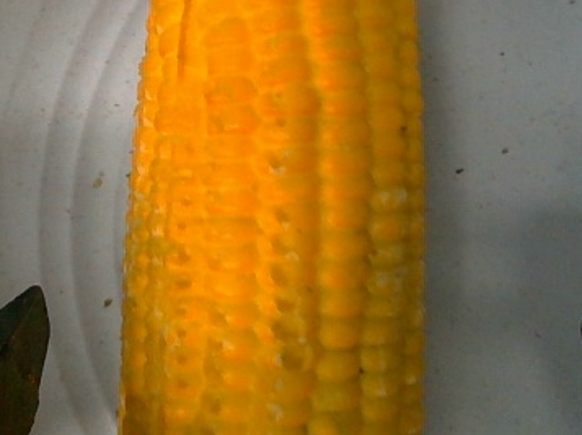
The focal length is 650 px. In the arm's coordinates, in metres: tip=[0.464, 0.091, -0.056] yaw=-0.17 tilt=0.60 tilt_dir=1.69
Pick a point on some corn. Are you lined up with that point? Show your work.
Corn: pixel (282, 134)
Spot straight below the gripper: (301, 303)
Error right in the image ≈ 0.000 m
Error up in the image ≈ 0.025 m
Image right, in the arm's axes = (cos(yaw), sin(yaw)) = (cos(-0.17), sin(-0.17)) = (0.986, -0.169)
Image up, in the arm's axes = (-sin(yaw), cos(yaw)) = (0.169, 0.986)
Move = error right * image right + error up * image up = 0.000 * (0.986, -0.169) + 0.025 * (0.169, 0.986) = (0.004, 0.025) m
Goal = tip + move = (0.464, 0.091) + (0.004, 0.025) = (0.468, 0.116) m
Distance to move = sqrt(0.004^2 + 0.025^2) = 0.025 m
Lined up (within 0.02 m)? 0.025 >= 0.02, so no
